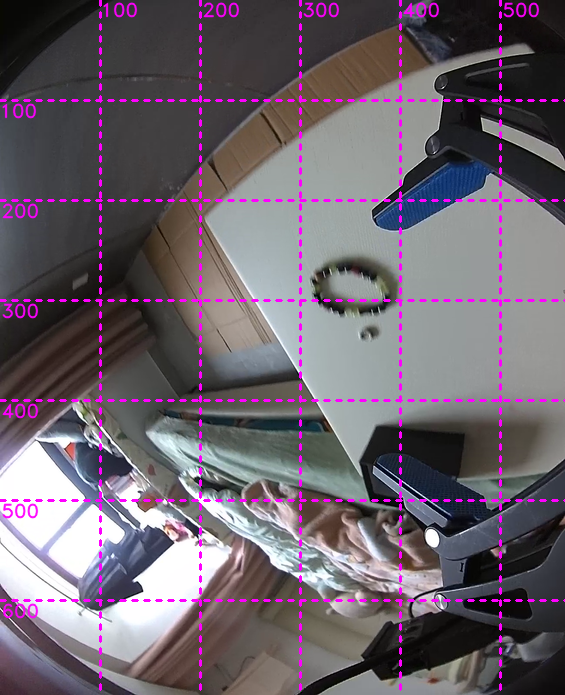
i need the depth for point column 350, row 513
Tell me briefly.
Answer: Approximately 0.46 m.
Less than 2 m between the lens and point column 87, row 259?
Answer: Yes
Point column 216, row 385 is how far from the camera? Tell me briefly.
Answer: 1.44 m.
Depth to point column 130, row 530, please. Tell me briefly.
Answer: I'd estimate 1.52 m.
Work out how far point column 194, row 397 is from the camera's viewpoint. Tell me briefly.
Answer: Close to 1.33 m.
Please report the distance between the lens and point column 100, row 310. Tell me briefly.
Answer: 1.21 m or so.
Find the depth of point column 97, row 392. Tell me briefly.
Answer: Its depth is about 1.21 m.
